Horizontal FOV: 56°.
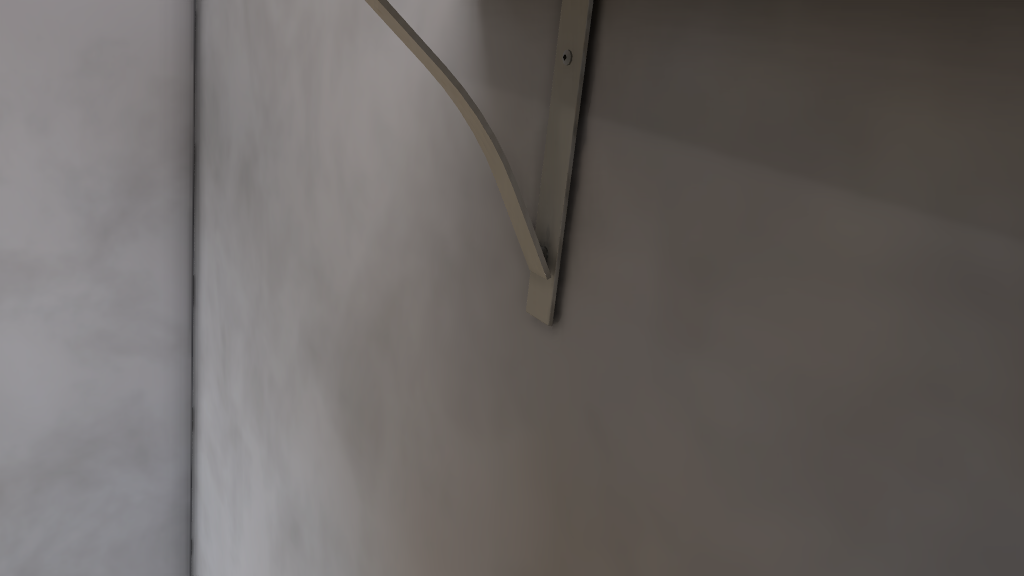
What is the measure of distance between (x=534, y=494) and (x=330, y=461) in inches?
13.37

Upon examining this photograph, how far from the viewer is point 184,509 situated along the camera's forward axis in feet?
4.359

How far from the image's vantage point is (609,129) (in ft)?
1.541

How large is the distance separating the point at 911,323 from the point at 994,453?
0.050m

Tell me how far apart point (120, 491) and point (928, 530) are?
116.6cm

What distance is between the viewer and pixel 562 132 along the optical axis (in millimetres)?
496

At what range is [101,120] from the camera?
112.0 cm

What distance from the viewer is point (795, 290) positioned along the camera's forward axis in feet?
1.230

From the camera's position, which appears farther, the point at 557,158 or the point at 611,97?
the point at 557,158

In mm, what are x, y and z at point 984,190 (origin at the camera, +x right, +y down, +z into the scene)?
(150, -31, 305)

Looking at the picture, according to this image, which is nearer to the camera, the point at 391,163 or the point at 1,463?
the point at 391,163

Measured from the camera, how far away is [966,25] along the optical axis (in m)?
0.307

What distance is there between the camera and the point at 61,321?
45.95 inches

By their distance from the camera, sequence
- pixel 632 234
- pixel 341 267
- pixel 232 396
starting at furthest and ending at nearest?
pixel 232 396, pixel 341 267, pixel 632 234

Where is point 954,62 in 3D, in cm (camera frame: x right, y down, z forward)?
(14.3, -7.3, 31.1)

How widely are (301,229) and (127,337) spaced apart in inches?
18.46

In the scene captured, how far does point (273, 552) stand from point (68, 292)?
0.421 metres

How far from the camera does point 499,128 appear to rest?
55.9 cm

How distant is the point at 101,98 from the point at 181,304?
0.275 meters

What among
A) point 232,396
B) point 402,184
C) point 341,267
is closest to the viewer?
point 402,184

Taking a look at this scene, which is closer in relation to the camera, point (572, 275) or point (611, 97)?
point (611, 97)

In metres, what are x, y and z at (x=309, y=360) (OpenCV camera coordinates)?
(-0.184, 0.066, 0.874)

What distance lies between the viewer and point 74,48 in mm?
1082
